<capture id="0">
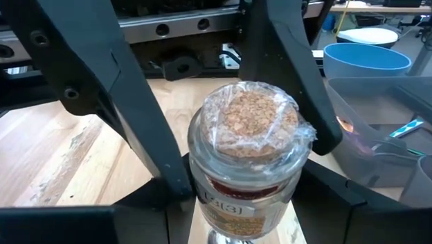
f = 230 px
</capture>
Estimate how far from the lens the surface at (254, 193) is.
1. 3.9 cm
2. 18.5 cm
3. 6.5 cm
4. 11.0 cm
3. 6.5 cm
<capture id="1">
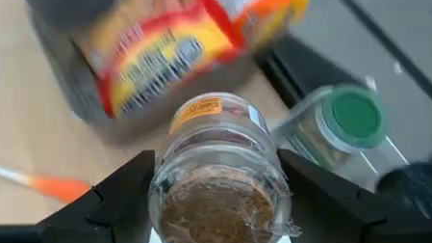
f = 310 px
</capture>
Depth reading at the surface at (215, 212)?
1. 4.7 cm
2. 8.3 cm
2. 8.3 cm
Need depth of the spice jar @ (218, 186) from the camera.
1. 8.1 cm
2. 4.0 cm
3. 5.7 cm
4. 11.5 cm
1. 8.1 cm
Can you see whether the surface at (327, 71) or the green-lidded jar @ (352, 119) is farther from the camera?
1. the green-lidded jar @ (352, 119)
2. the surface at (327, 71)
2. the surface at (327, 71)
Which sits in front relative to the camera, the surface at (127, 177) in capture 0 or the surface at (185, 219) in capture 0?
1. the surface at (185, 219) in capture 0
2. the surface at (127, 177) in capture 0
1. the surface at (185, 219) in capture 0
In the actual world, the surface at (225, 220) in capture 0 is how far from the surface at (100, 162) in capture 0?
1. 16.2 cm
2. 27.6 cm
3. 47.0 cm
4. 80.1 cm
2. 27.6 cm
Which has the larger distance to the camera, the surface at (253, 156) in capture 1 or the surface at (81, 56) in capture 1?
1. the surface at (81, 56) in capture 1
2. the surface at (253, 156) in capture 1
1. the surface at (81, 56) in capture 1
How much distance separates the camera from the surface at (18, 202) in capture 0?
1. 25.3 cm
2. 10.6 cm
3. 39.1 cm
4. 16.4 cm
1. 25.3 cm
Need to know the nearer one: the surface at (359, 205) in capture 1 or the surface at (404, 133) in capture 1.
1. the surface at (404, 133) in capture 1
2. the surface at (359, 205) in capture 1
2. the surface at (359, 205) in capture 1
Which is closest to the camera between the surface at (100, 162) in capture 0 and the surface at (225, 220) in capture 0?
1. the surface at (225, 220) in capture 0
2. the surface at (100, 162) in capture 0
1. the surface at (225, 220) in capture 0
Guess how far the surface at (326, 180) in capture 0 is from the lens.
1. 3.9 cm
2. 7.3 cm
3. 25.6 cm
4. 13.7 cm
2. 7.3 cm
